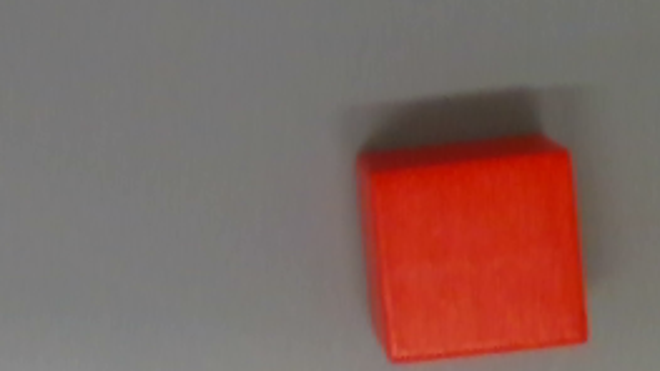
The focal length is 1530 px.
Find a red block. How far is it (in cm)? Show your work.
Position in the image: (473, 246)
Edges: (364, 258), (582, 237)
Apparent size = sqrt((582 - 364)**2 + (258 - 237)**2) = 219 px
Real size ~ 4.8 cm
Depth = focal length * real size / apparent size = 1530 * 4.8 / 219 = 33.5 cm
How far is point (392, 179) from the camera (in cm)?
34.0
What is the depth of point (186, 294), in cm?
36.1
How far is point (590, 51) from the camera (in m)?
0.358
